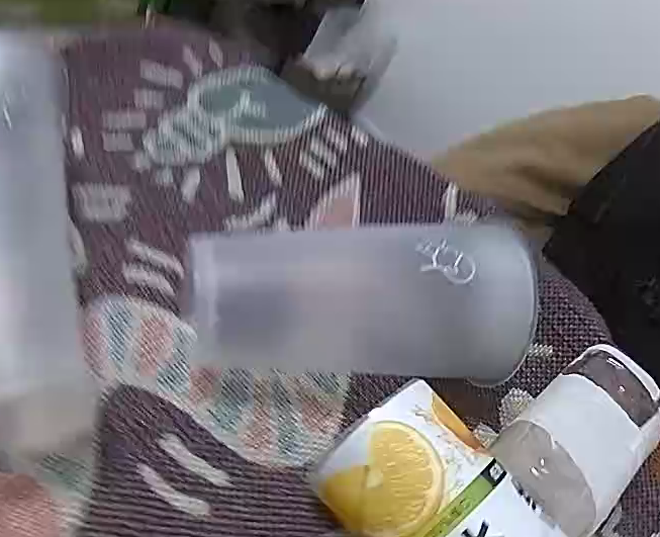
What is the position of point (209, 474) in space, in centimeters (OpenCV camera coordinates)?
(-5.0, 8.0, 23.6)

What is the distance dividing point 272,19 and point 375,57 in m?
0.324

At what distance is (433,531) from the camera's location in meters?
0.197

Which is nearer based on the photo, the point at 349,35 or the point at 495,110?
the point at 495,110

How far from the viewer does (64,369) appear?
0.627 feet

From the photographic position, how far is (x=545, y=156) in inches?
17.44

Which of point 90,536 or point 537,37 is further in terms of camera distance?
point 537,37

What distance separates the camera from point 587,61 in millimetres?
1408

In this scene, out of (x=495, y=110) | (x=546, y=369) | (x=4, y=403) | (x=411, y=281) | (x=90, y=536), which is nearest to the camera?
(x=4, y=403)

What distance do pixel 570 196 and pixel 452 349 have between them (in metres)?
0.221

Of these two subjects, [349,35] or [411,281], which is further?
[349,35]

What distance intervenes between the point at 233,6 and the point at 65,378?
1.998m

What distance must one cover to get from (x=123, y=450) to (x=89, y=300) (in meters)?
0.079

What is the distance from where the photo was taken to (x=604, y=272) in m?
0.420

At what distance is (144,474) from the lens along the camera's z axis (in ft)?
0.736

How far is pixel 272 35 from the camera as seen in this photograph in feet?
5.745

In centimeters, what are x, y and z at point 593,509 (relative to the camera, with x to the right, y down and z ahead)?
(10.8, 9.7, 22.5)

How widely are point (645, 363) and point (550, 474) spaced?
21.3 cm

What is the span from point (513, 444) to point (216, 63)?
330mm

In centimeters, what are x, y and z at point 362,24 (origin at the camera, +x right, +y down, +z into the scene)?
(7.1, -73.6, 176.4)

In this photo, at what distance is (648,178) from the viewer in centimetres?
41.5

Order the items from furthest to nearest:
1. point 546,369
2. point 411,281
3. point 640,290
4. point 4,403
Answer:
point 640,290 → point 546,369 → point 411,281 → point 4,403

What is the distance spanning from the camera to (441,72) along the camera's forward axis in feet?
5.538
